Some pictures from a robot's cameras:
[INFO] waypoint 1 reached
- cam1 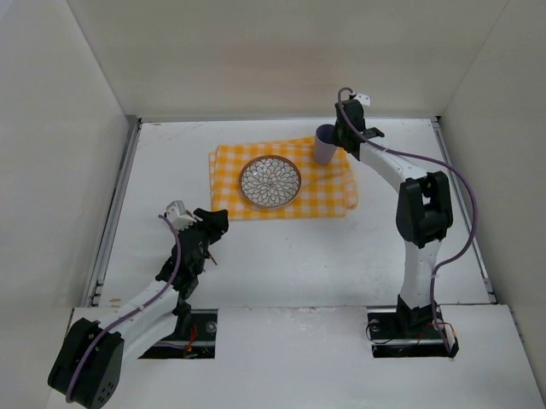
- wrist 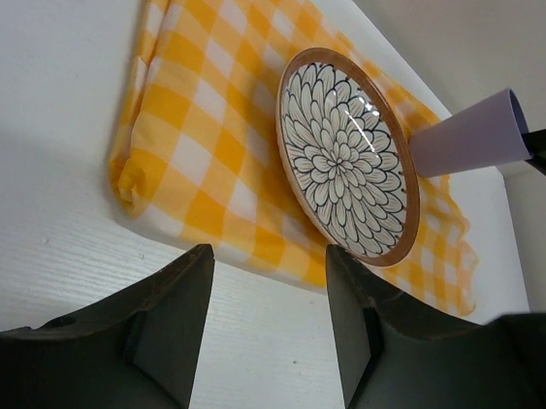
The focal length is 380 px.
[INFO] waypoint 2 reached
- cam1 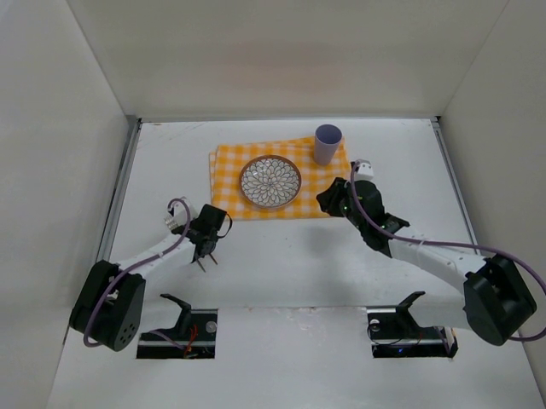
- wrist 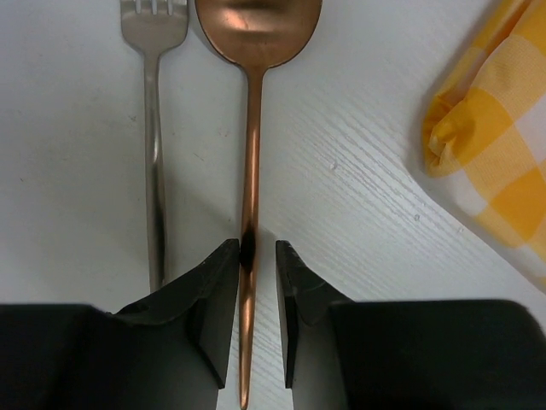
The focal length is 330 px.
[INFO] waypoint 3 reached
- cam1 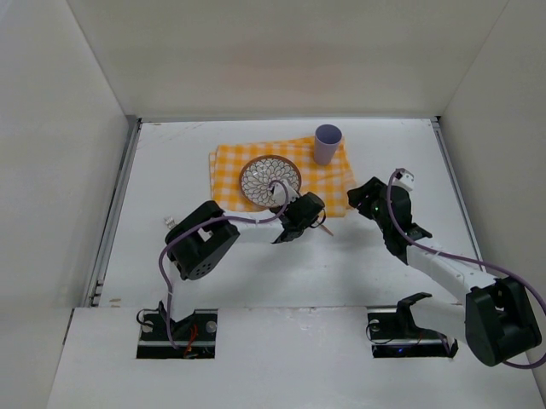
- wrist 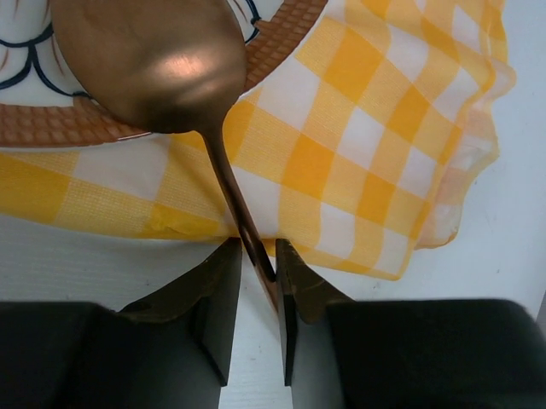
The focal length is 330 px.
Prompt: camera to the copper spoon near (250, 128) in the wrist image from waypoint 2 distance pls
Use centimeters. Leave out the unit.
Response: 14.2

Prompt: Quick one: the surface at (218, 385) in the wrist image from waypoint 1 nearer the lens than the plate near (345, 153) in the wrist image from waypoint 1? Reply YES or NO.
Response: YES

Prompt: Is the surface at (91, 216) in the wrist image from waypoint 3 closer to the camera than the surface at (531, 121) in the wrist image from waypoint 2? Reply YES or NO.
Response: YES

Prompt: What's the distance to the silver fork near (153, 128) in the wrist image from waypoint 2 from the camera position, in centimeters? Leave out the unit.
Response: 14.0

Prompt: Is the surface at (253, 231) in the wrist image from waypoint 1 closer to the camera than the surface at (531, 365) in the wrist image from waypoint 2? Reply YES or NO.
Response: NO

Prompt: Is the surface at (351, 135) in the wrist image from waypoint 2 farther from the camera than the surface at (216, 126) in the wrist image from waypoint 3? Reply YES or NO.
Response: YES

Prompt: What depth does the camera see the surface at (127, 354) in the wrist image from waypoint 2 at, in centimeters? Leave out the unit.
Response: 4.2

